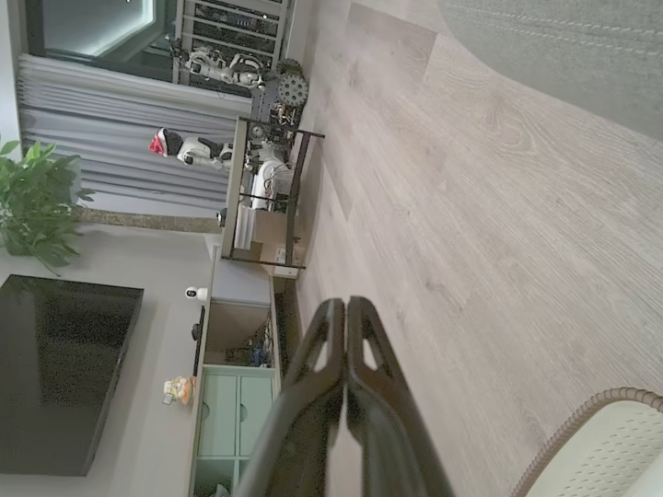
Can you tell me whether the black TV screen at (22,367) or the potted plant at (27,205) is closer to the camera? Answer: black TV screen
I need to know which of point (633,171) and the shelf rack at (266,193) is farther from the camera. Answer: shelf rack at (266,193)
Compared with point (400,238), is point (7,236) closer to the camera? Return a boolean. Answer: false
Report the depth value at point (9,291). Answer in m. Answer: 2.81
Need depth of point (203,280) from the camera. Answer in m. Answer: 3.13
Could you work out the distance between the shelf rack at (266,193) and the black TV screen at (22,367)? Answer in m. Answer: 1.68
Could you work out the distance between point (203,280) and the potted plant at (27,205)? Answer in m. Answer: 1.48
